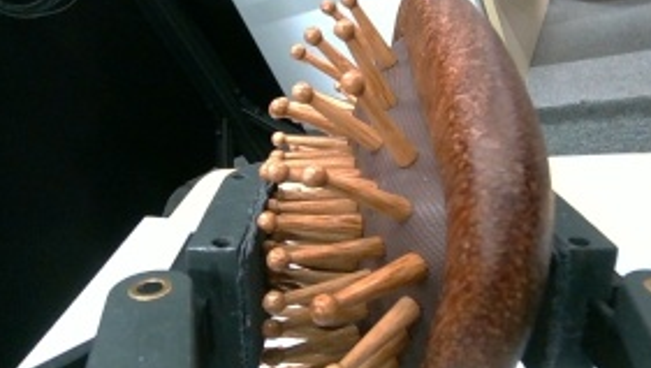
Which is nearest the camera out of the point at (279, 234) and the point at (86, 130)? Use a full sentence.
Comparing the point at (279, 234) with the point at (86, 130), the nearer to the camera is the point at (279, 234).

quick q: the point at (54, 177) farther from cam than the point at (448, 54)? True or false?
True.

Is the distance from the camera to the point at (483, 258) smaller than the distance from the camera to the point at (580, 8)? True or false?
True.

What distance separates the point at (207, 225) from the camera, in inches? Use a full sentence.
The z-distance from the camera to the point at (207, 225) is 3.4in.

